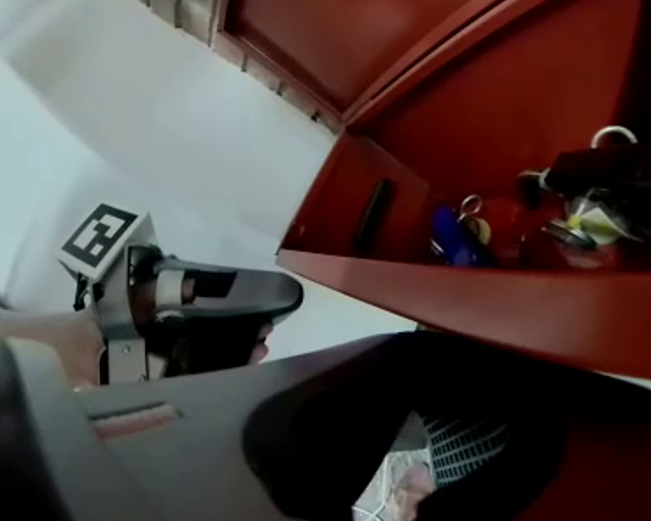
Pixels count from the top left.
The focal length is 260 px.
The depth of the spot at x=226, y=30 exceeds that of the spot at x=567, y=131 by eleven centimetres.
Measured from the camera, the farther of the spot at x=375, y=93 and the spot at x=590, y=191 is the spot at x=375, y=93.
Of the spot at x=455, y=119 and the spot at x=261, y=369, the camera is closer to the spot at x=261, y=369.
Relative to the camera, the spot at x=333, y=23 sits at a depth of nineteen centimetres.
